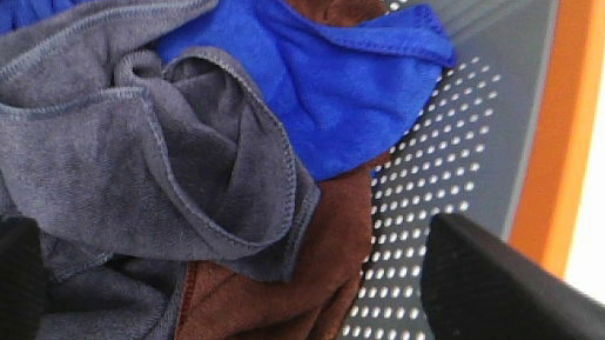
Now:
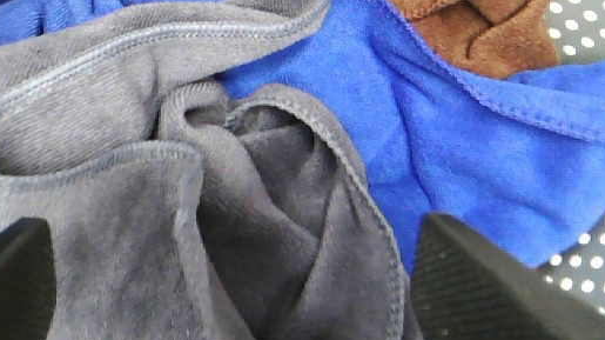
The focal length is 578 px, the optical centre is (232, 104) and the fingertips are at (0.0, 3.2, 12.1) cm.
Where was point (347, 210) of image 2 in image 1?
[253, 121]
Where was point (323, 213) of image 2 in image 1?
[238, 128]
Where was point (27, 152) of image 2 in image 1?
[28, 102]
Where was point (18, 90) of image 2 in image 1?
[16, 60]
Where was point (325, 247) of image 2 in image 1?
[242, 146]
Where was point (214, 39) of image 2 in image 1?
[146, 15]
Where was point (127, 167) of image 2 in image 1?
[99, 106]
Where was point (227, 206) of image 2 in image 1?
[171, 126]
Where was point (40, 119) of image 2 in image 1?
[33, 79]
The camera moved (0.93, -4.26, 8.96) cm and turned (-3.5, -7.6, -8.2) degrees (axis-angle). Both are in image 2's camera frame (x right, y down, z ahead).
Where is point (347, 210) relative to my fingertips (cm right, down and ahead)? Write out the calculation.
Same point in image 1: (253, 121)
Lens distortion: small
Corrected for the turn = (253, 121) rotated by (3.5, 7.6, 8.2) degrees = (330, 94)
Parallax in y = 94 - 210 = -116 px
Pixels from centre = 94 - 104 = -10 px
Depth = (focal length * move down - pixels from centre * move ahead) / parallax = (578 * (-4.26) - (-10) * 8.96) / (-116) = (-2462.28 - (-89.6)) / (-116) = -2372.68 / (-116) = 20.5 cm
Right of the camera = (x - centre x) * depth / focal length = (347 - 232) * 20.5 / 578 = 4.1 cm
Down from the camera = (y - centre y) * depth / focal length = (210 - 104) * 20.5 / 578 = 3.8 cm
From the fingertips = (right, down, depth) - fingertips = (4.1, 3.8, 20.5) - (0.0, 3.2, 12.1) = (4.1, 0.6, 8.4) cm
If I closed now, would that point be between the fingertips? no
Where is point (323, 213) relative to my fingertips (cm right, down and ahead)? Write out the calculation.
Same point in image 1: (238, 128)
Lens distortion: small
Corrected for the turn = (238, 128) rotated by (3.5, 7.6, 8.2) degrees = (314, 99)
Parallax in y = 99 - 213 = -114 px
Pixels from centre = 99 - 104 = -5 px
Depth = (focal length * move down - pixels from centre * move ahead) / parallax = (578 * (-4.26) - (-5) * 8.96) / (-114) = (-2462.28 - (-44.8)) / (-114) = -2417.48 / (-114) = 21.2 cm
Right of the camera = (x - centre x) * depth / focal length = (323 - 232) * 21.2 / 578 = 3.3 cm
Down from the camera = (y - centre y) * depth / focal length = (213 - 104) * 21.2 / 578 = 4.0 cm
From the fingertips = (right, down, depth) - fingertips = (3.3, 4.0, 21.2) - (0.0, 3.2, 12.1) = (3.3, 0.8, 9.1) cm
If I closed now, would that point be between the fingertips? no
